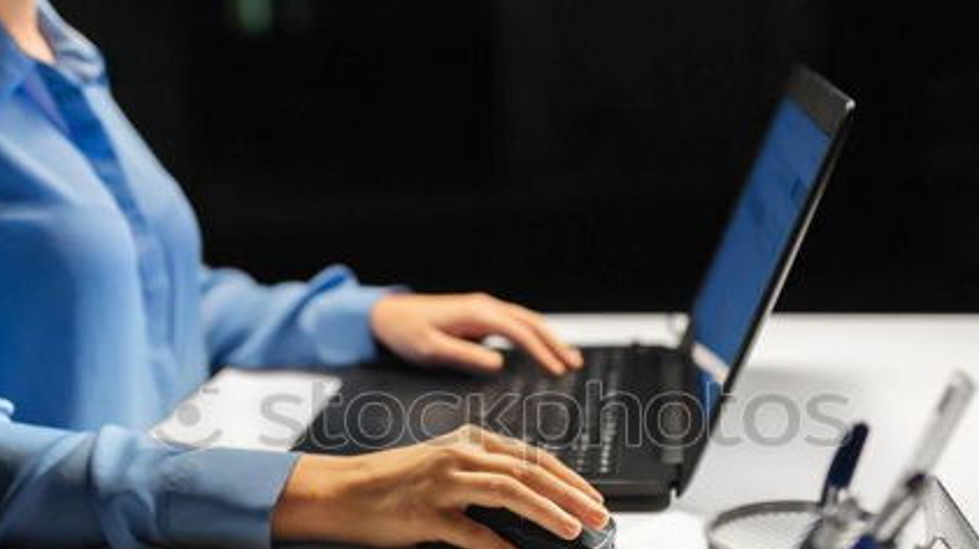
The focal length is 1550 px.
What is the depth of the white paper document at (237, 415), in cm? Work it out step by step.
Opposite edges: (156, 433), (341, 381)
True size across the line of sight ≈ 17.5 cm
Size in pixels = √((341 − 156)² + (433 − 381)²) = 192 px
Distance = focal length × true size / size in pixels = 1550 × 17.5 / 192 = 141.3 cm
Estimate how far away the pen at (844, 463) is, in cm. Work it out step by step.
Opposite edges: (860, 421), (827, 506)
True size across the line of sight ≈ 4.7 cm
Size in pixels = √((860 − 827)² + (506 − 421)²) = 91 px
Distance = focal length × true size / size in pixels = 1550 × 4.7 / 91 = 80.1 cm
